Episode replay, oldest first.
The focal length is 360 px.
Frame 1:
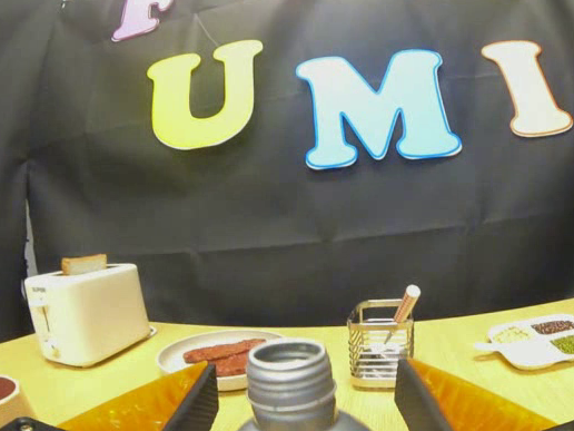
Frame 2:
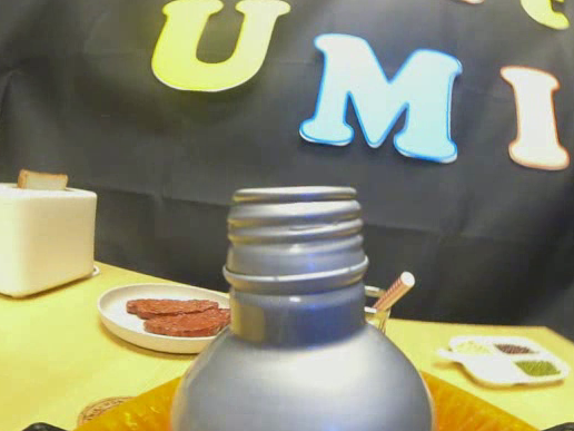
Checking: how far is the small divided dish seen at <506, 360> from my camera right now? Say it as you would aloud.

Thirty-seven centimetres

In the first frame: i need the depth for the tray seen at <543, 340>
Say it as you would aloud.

Thirty-six centimetres

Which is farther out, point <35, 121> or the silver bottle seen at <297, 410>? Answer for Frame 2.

Point <35, 121>

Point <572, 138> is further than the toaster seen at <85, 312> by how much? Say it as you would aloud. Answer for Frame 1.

Fourteen centimetres

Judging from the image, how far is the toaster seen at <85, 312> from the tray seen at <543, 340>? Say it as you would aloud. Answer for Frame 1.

Sixty-five centimetres

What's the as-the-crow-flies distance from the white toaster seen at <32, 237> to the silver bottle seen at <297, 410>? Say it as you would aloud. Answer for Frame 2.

Forty-nine centimetres

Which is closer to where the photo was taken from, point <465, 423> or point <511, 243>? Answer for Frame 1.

Point <465, 423>

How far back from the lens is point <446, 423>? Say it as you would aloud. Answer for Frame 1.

Eight centimetres

